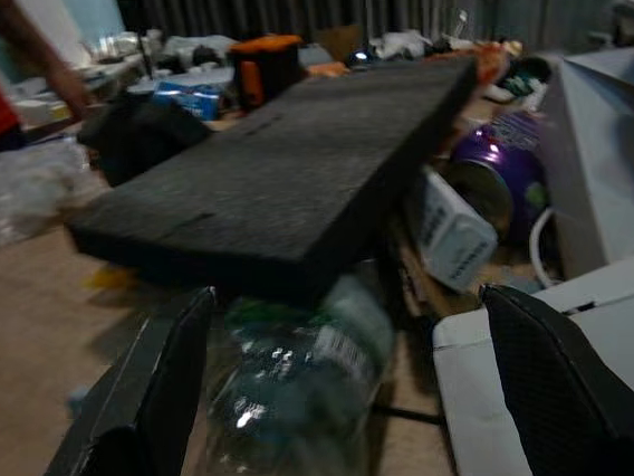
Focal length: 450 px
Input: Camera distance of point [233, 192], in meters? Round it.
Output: 0.21m
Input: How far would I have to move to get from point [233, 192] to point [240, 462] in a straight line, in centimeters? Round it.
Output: 11cm
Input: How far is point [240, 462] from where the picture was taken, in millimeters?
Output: 135mm
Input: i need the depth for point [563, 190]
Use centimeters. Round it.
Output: 22cm
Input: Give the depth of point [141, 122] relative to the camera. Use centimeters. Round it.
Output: 31cm
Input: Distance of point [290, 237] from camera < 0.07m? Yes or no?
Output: No
